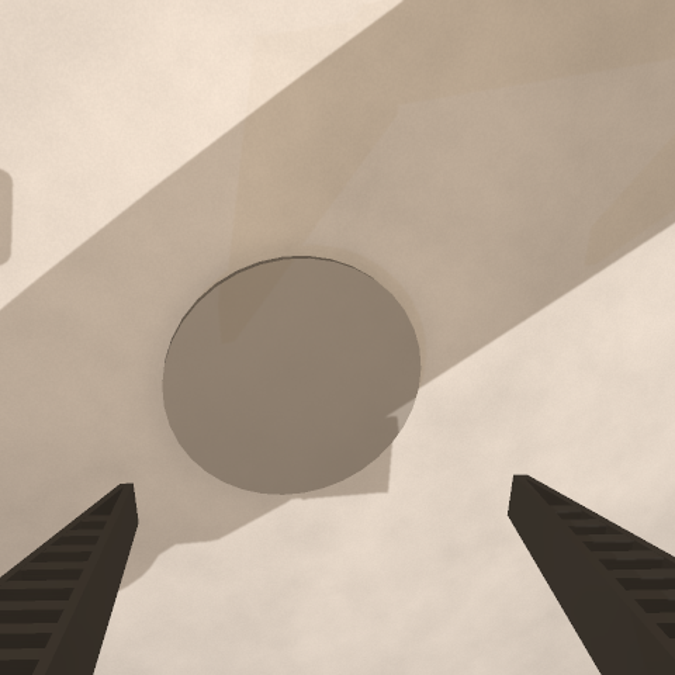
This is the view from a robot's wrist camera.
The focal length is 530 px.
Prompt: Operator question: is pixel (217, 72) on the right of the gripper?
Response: No.

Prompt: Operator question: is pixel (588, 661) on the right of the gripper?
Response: Yes.

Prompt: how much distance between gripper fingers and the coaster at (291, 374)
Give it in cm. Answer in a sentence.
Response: The coaster at (291, 374) is 5.3 cm away.

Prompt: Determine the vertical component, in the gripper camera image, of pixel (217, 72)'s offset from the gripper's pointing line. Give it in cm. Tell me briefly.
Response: Around 11.7 cm up, I think.

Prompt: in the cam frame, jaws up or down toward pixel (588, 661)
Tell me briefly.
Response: Down in the wrist-cam view.

